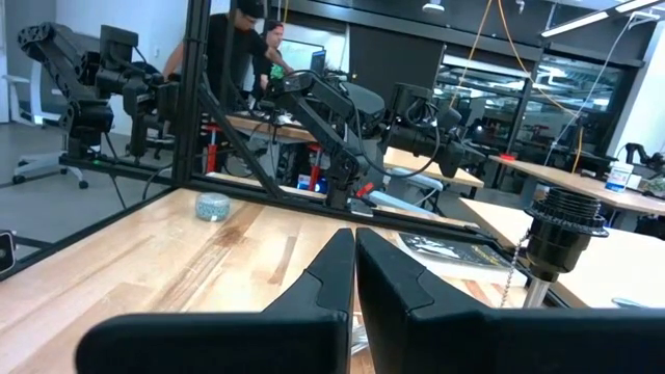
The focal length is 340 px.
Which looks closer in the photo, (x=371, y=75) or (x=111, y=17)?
(x=111, y=17)

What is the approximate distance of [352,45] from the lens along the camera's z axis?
444.7cm

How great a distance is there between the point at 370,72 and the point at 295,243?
425.0 centimetres

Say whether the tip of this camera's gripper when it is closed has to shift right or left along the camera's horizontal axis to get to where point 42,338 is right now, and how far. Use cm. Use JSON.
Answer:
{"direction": "left", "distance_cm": 26.6}

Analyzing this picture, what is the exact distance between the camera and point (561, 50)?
3.884 metres

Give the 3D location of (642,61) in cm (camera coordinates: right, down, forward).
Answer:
(339.9, -133.5, 364.2)

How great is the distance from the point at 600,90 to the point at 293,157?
12.144 feet

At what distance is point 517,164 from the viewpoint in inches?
123.87

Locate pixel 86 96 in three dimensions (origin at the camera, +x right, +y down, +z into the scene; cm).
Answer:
(-49.1, -18.0, 67.8)

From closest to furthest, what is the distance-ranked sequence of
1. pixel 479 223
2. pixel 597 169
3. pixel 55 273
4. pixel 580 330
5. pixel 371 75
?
pixel 580 330 → pixel 55 273 → pixel 479 223 → pixel 597 169 → pixel 371 75

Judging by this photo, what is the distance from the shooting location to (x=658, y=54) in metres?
3.522

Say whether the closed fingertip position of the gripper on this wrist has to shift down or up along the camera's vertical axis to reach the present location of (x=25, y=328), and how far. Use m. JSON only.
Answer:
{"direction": "down", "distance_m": 0.112}

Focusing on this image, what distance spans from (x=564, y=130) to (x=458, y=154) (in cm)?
406.8

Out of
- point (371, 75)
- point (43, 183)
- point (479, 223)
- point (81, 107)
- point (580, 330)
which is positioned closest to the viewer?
point (580, 330)

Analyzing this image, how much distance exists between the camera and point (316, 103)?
2.587 feet

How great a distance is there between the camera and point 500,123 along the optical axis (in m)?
4.056

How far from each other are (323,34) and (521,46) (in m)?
2.400

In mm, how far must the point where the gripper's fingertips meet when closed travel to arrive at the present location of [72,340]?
331

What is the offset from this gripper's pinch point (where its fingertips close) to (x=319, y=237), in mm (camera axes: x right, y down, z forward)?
(-30, 79, 524)

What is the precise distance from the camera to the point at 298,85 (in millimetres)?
764

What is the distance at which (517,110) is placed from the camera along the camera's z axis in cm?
399.8

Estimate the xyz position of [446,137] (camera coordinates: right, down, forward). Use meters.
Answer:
(0.231, -0.094, 0.670)

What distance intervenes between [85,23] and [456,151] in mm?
4150

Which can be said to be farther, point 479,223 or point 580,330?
point 479,223

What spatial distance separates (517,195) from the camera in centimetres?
371.0

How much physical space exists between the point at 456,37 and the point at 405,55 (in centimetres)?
63.6

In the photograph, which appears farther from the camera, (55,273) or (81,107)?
(81,107)
